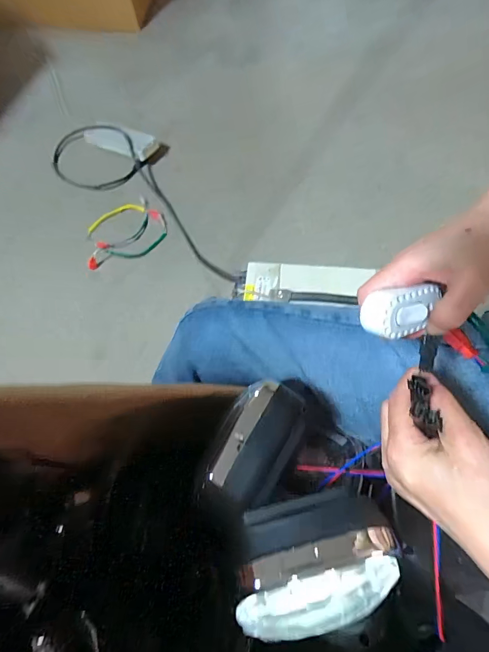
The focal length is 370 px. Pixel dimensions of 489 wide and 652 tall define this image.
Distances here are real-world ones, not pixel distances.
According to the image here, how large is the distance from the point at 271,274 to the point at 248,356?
13.53 inches

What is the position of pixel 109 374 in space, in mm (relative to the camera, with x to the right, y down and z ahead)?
(-288, 104, 793)

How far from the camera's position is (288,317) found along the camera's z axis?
1.200ft

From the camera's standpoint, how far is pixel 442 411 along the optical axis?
0.231 metres

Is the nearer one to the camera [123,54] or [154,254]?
[154,254]

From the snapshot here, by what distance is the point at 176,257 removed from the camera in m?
0.852

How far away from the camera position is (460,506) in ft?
0.671

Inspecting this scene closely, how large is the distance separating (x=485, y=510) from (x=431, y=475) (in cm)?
2.9

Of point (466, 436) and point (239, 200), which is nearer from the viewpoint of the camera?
point (466, 436)

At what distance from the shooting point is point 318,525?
22.8 cm

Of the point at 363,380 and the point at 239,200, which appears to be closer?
the point at 363,380

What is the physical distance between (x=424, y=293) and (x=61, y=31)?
147.8 centimetres

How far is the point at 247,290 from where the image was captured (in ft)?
2.173

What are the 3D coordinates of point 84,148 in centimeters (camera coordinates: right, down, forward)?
(-44.1, -49.0, 102.2)

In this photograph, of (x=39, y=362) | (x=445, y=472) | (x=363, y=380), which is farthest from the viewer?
(x=39, y=362)

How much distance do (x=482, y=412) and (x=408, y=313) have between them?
0.171 metres

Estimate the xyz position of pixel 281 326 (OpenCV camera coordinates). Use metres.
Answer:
(0.036, 0.000, 0.362)

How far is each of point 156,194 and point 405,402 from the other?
83.5 cm

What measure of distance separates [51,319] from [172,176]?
49.6 centimetres

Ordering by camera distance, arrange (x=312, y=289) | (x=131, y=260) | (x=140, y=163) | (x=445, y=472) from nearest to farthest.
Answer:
(x=445, y=472) → (x=312, y=289) → (x=131, y=260) → (x=140, y=163)

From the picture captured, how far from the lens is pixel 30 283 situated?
824 millimetres

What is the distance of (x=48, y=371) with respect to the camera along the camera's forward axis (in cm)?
76.9

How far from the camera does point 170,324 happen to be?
2.678ft
